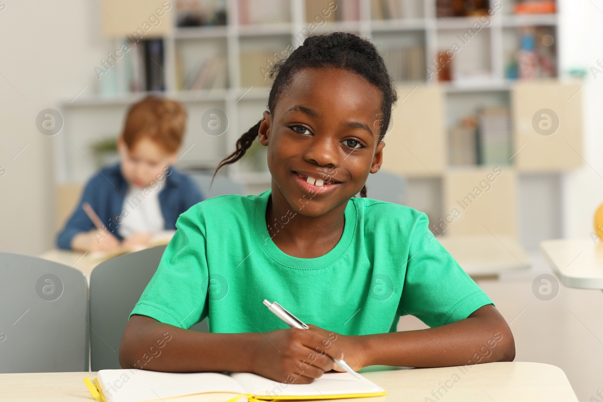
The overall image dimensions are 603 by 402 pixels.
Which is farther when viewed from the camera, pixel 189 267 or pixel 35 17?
pixel 35 17

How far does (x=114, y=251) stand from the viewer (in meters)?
2.29

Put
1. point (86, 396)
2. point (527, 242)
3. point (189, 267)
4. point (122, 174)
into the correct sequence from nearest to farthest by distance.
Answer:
point (86, 396) → point (189, 267) → point (122, 174) → point (527, 242)

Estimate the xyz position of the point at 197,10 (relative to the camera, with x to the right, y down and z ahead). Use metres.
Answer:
(-0.74, -1.35, 4.63)

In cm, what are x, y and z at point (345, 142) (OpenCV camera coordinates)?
(7, -10, 108)

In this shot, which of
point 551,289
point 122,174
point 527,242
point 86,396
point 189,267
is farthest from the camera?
point 527,242

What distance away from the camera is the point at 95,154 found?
4596 mm

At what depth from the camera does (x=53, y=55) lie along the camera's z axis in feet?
15.4

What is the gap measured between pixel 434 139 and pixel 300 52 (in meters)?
3.41

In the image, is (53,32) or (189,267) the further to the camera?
(53,32)

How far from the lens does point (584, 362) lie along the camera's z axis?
2803 millimetres

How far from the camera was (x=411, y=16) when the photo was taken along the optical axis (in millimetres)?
4657

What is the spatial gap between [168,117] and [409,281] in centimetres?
207

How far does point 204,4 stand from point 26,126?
5.12ft

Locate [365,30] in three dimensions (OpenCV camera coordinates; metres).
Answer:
(0.44, -1.18, 4.52)

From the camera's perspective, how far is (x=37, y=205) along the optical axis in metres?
4.80

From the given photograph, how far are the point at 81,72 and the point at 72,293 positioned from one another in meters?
3.70

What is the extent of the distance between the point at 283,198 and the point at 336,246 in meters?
0.13

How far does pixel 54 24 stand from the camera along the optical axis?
470cm

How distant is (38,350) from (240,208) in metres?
0.54

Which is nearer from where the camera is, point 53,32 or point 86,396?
point 86,396

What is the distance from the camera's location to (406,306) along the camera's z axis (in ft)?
3.92

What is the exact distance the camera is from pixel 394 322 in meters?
1.27
